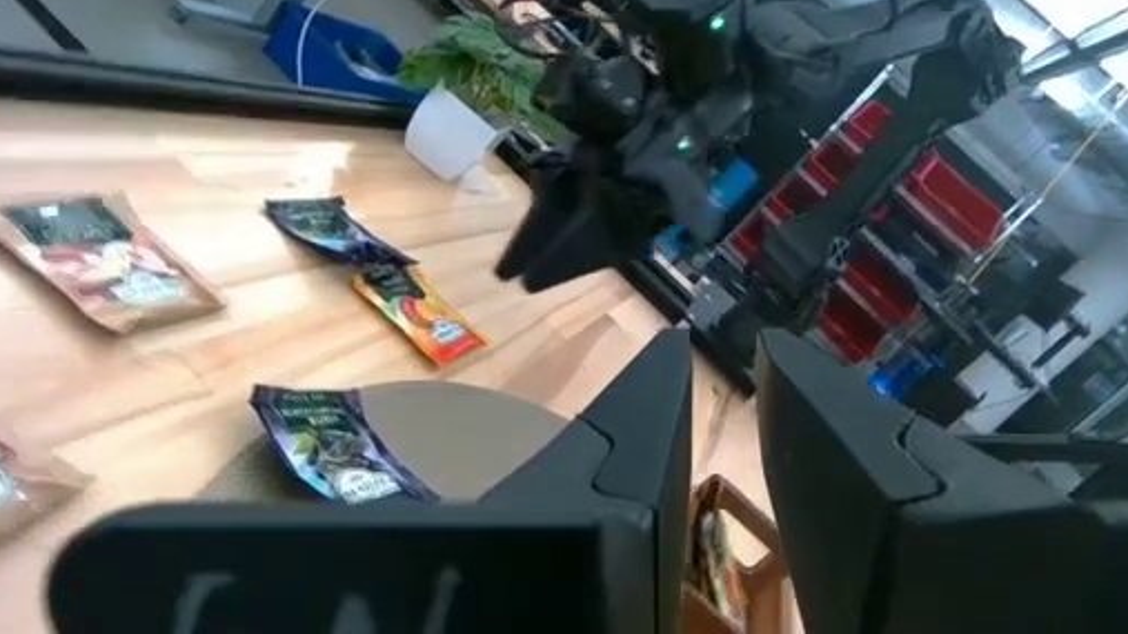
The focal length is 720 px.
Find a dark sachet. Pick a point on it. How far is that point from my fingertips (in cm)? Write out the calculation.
Where the fingertips would meet: at (726, 366), depth ≈ 11.0 cm
Dark sachet: at (314, 221), depth ≈ 43.4 cm
Ahead = object depth - fingertip depth = 43.4 - 11.0 = 32.4 cm
Right of the fingertips ≈ -21.9 cm
Down from the fingertips ≈ -3.1 cm
Total distance = √(ahead² + right² + down²) = √(32.4² + (-21.9)² + (-3.1)²) = 39.2 cm
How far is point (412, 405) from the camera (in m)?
0.37
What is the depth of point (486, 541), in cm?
3.4
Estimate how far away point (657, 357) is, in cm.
9.3
